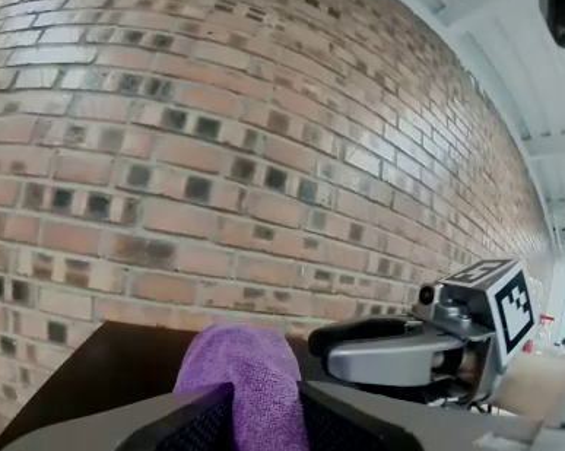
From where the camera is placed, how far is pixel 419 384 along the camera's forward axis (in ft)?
0.387

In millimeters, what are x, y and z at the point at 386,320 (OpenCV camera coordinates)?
(103, 89, 194)

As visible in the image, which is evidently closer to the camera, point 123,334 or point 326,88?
point 123,334

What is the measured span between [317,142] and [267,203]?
188mm

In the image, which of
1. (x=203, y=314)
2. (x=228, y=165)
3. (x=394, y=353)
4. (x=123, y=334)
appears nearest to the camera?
(x=394, y=353)

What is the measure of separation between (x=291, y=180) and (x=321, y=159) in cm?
9.4

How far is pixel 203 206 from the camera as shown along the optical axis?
1.257 feet

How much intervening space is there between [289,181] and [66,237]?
43.5 centimetres

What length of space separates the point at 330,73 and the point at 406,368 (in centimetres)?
63.5

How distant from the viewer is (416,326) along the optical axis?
0.175 meters

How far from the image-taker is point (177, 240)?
1.180 feet

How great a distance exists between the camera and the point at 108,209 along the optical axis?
314 mm

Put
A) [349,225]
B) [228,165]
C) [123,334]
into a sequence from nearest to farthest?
[123,334], [228,165], [349,225]

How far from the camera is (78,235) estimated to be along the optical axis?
0.288 metres

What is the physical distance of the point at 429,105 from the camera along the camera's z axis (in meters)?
0.716

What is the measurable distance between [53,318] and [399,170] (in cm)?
87.9

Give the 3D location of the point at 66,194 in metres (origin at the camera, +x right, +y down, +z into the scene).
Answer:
(-0.370, -0.071, 0.283)

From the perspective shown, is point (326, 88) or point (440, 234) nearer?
point (326, 88)

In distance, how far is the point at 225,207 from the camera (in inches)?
15.70

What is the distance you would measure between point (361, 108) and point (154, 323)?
694 mm

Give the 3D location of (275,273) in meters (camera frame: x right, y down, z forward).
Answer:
(-0.014, 0.096, 0.430)

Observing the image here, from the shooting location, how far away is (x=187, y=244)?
36.6cm

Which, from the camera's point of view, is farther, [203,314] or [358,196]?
[358,196]
